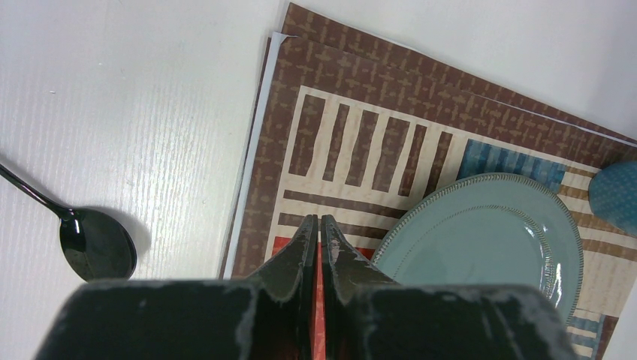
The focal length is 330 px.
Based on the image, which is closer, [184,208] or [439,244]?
[184,208]

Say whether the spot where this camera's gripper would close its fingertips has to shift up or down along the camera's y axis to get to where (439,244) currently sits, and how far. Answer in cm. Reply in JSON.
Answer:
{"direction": "down", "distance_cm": 3.3}

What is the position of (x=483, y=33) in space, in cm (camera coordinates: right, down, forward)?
(12.1, -11.2, 24.4)

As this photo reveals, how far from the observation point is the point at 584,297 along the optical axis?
32.5 centimetres

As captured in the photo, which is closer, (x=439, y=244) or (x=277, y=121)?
(x=277, y=121)

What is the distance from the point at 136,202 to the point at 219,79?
9.6 cm

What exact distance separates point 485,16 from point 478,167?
0.116 meters

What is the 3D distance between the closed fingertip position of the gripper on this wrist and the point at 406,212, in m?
0.107

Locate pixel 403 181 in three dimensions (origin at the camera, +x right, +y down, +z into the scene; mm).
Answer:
(61, 0, 250)

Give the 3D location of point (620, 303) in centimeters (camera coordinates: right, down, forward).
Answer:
(30.8, 12.7, 33.3)

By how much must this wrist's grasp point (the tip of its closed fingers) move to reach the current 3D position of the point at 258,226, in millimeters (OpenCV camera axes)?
(-44, 14, 80)

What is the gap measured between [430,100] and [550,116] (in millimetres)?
116

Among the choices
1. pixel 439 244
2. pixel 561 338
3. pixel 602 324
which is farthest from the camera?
pixel 602 324

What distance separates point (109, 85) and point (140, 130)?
0.100 feet

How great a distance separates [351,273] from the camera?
0.082 meters

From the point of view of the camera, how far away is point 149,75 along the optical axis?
0.195 metres

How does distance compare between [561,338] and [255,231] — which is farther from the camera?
[255,231]

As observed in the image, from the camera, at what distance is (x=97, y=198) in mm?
202

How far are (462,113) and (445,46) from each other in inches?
2.03

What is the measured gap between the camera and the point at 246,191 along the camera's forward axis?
223mm

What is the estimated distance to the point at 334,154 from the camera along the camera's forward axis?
23.2 centimetres

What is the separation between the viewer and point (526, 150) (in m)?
0.272

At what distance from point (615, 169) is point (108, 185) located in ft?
1.318

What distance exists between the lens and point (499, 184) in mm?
252

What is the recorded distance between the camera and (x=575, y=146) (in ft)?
0.931

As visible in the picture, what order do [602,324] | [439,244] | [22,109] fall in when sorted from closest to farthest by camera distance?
[22,109] → [439,244] → [602,324]

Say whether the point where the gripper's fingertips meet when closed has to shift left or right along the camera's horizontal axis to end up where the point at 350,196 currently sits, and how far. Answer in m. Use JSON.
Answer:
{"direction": "right", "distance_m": 0.022}
